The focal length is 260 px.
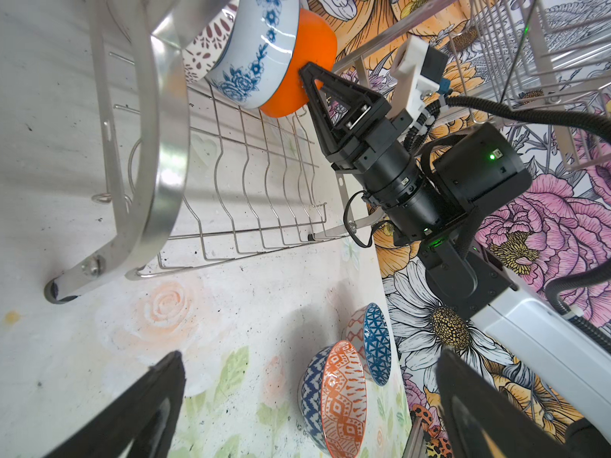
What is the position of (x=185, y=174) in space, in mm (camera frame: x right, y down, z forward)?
(-45, -19, 97)

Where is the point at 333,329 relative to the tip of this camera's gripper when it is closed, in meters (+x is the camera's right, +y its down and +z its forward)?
(0.044, 0.107, 0.335)

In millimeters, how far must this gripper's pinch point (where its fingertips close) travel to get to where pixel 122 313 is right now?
167

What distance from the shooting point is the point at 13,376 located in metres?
0.147

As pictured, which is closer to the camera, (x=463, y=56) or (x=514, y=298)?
(x=514, y=298)

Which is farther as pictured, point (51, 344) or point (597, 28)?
point (597, 28)

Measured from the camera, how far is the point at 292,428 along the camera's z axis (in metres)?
0.310

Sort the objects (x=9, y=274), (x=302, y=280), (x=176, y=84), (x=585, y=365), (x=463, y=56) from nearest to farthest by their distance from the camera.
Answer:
(x=176, y=84) < (x=9, y=274) < (x=585, y=365) < (x=302, y=280) < (x=463, y=56)

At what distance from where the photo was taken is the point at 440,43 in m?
0.464

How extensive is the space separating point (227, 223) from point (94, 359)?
15.2cm

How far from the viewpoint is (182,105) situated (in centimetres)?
9.4

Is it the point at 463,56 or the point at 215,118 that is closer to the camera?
the point at 215,118

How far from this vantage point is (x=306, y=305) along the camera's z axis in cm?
38.4

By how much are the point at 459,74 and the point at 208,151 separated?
555 mm

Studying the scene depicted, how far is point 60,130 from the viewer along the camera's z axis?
184 mm

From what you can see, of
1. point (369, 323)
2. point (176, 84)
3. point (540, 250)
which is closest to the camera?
point (176, 84)

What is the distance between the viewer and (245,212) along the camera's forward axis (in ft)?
1.039

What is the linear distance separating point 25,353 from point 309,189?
1.214ft

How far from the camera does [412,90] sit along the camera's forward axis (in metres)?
0.241

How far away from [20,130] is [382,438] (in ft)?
2.066

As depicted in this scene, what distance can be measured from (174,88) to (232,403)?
0.259 meters

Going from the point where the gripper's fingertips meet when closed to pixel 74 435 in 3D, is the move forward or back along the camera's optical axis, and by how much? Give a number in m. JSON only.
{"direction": "back", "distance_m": 0.033}

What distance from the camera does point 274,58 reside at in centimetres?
19.9

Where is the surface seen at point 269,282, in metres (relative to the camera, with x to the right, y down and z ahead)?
(-0.046, 0.062, 0.326)

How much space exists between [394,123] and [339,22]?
272 mm

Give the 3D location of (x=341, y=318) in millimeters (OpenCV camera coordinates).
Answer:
(63, 147, 459)

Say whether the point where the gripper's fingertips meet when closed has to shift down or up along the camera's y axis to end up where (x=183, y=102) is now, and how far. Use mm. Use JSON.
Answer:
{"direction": "up", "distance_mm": 91}
